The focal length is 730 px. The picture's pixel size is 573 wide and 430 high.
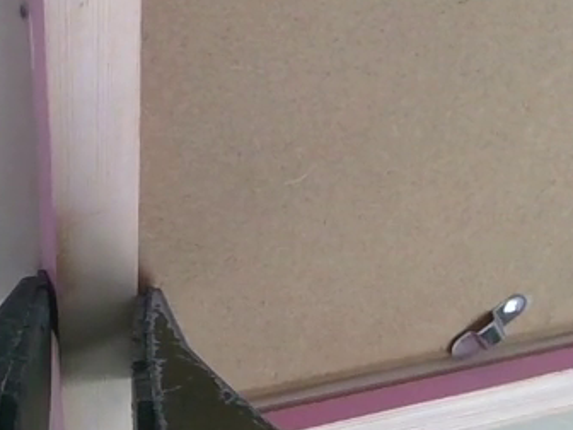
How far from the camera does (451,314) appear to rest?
0.206 metres

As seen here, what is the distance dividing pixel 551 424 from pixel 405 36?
0.155 m

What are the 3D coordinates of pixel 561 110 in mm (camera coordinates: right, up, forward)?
(63, 25, 186)

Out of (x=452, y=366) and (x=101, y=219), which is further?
(x=452, y=366)

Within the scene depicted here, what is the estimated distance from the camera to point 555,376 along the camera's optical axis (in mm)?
225

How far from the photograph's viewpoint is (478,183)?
7.33 inches

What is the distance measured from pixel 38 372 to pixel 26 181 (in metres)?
0.044

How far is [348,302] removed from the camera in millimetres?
189

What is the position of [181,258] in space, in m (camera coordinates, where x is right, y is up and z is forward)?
(-0.023, -0.009, 0.159)

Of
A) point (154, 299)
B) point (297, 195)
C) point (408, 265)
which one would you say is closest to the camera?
point (154, 299)

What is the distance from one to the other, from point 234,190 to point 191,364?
6.2 centimetres

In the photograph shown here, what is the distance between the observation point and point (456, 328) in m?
0.210

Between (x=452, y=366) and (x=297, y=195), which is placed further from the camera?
(x=452, y=366)

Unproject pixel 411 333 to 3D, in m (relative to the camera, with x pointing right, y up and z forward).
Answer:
(0.031, -0.031, 0.204)

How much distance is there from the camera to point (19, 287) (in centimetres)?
13.2

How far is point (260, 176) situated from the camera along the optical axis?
158 millimetres

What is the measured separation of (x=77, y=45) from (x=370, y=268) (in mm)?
96

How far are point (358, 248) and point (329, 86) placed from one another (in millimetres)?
44

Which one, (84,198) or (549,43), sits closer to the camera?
(84,198)

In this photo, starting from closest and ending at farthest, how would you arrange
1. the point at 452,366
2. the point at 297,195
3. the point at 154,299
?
the point at 154,299, the point at 297,195, the point at 452,366

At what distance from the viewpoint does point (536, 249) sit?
206 mm

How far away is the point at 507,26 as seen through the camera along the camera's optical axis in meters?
0.167
